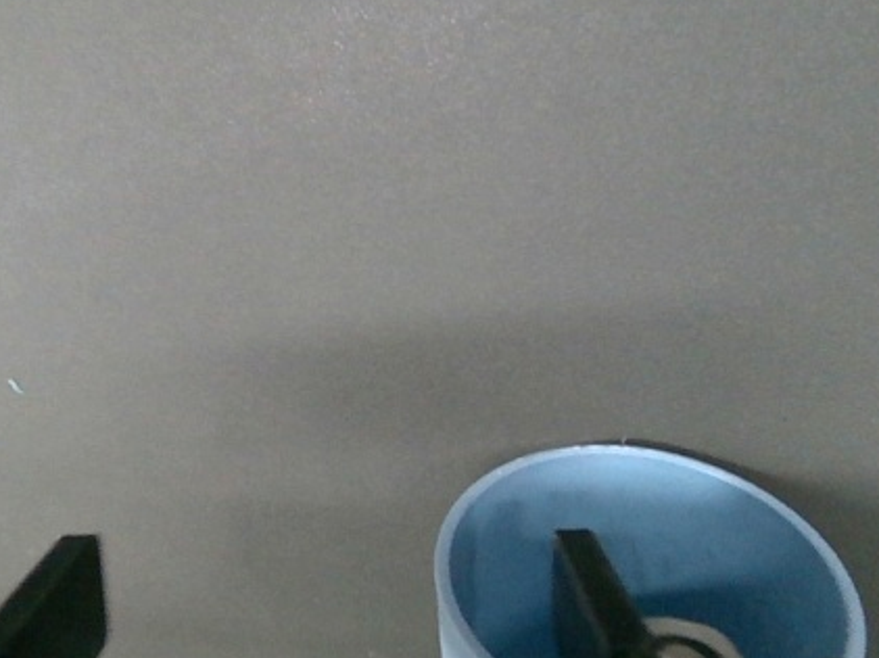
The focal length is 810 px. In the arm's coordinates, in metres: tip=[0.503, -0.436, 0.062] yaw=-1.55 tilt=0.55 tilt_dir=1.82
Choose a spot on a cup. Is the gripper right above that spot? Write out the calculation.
Cup: pixel (702, 546)
Going straight down, the gripper lands at: (475, 461)
Error right in the picture ≈ 0.062 m
Error up in the picture ≈ -0.003 m
Picture right, in the arm's axes = (cos(yaw), sin(yaw)) = (cos(-1.55), sin(-1.55)) = (0.021, -1.000)
Picture up, in the arm's axes = (-sin(yaw), cos(yaw)) = (1.000, 0.021)
Move = error right · picture right + error up · picture up = 0.062 · (0.021, -1.000) + (-0.003) · (1.000, 0.021) = (-0.002, -0.062) m
Target = tip + move = (0.503, -0.436) + (-0.002, -0.062) = (0.501, -0.498) m
Distance to move = √((-0.002)² + (-0.062)²) = 0.062 m
Lined up (within 0.02 m)? 0.062 ≥ 0.02, so no
